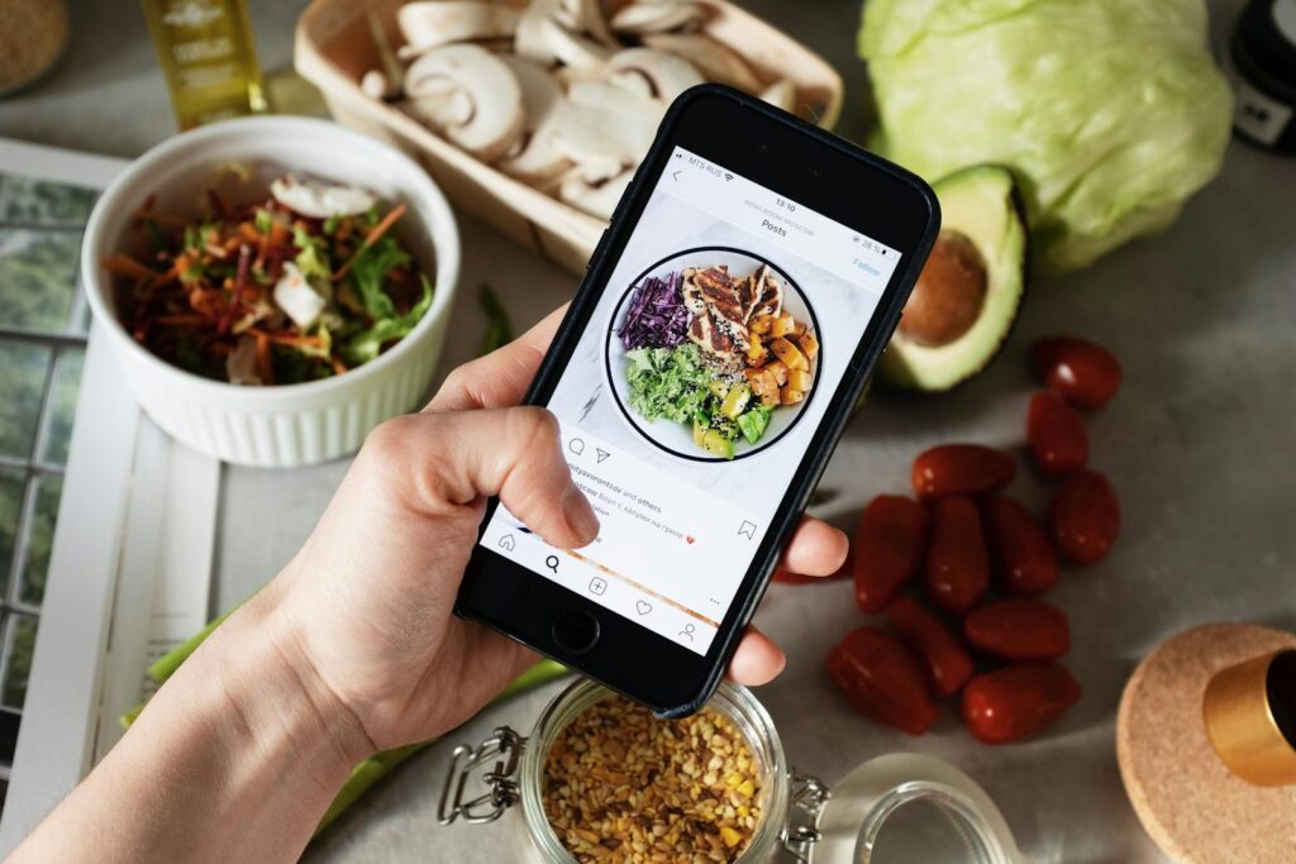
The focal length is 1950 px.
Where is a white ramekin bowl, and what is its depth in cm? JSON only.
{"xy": [286, 404], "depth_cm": 52.2}
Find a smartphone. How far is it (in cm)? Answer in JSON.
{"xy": [705, 391], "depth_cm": 45.9}
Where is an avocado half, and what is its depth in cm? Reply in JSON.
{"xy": [963, 283], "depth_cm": 56.0}
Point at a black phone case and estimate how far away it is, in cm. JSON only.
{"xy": [849, 380], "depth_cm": 46.1}
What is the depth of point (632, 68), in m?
0.590
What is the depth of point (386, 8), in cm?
60.5
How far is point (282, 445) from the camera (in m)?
0.546
